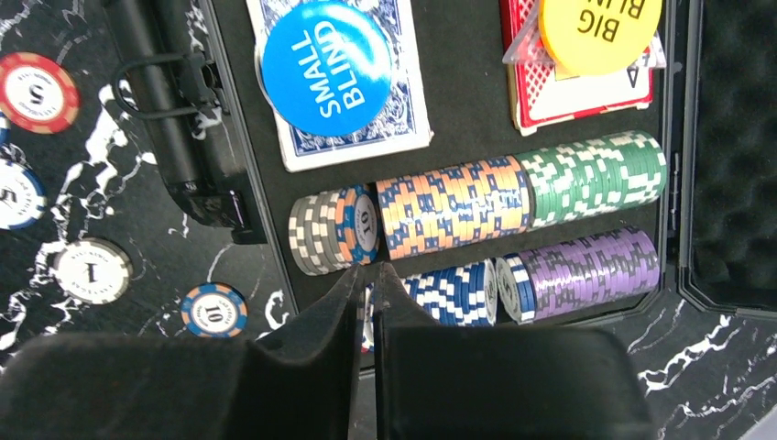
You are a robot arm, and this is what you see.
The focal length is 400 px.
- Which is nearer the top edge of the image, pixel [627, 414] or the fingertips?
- The fingertips
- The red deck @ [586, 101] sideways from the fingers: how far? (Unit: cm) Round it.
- 10 centimeters right
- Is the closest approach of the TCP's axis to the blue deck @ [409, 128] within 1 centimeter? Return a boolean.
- False
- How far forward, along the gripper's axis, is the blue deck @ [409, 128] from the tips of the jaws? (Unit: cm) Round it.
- About 6 centimeters
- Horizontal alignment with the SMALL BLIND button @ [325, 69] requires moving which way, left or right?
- Left
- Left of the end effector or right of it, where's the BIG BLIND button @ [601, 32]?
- Right
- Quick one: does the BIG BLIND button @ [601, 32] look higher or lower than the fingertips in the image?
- Higher
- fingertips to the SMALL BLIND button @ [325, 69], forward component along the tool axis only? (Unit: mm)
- About 60 millimeters
